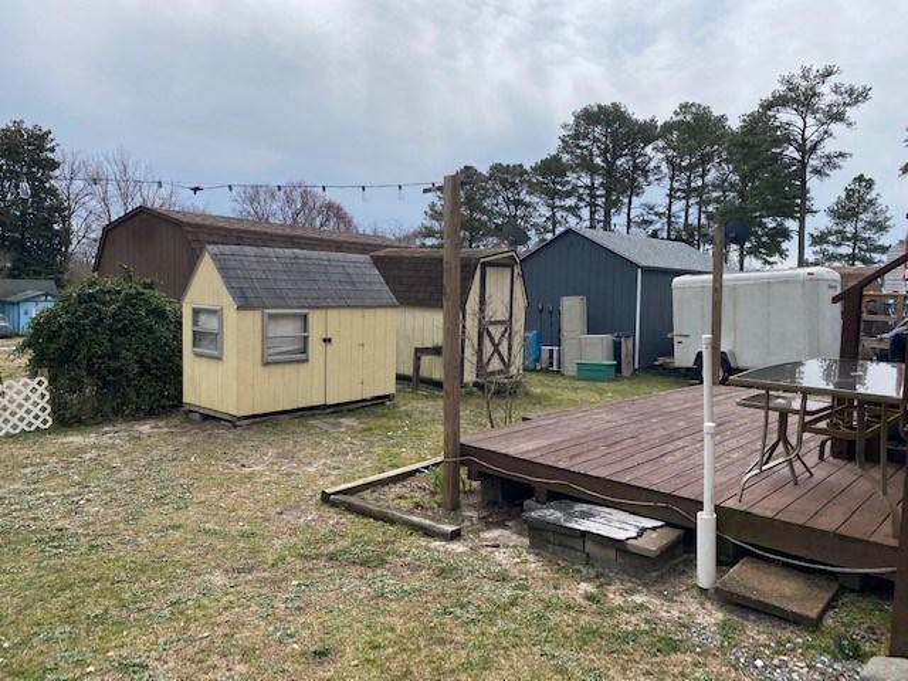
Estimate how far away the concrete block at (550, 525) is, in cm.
401.6
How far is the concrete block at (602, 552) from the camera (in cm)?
382.2
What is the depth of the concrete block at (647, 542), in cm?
371.1
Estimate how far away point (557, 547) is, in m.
4.039
